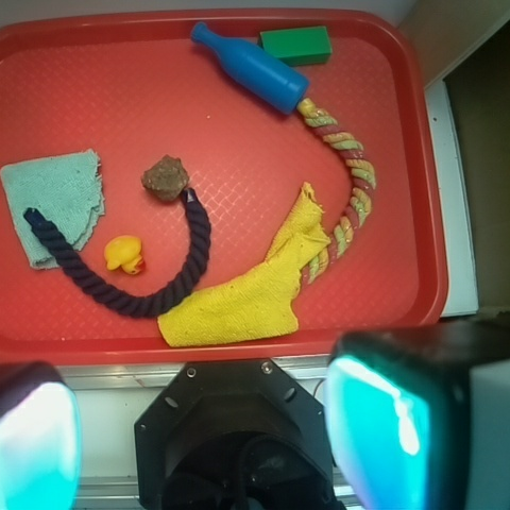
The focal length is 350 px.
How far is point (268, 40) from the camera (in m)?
0.304
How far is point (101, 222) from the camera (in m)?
0.299
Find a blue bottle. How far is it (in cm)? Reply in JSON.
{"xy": [248, 66], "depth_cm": 29.3}
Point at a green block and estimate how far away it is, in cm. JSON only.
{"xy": [295, 44], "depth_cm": 30.5}
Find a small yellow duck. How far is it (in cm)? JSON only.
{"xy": [123, 256], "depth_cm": 28.7}
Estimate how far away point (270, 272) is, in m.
0.277
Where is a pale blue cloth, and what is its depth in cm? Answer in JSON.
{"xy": [56, 191], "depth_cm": 29.5}
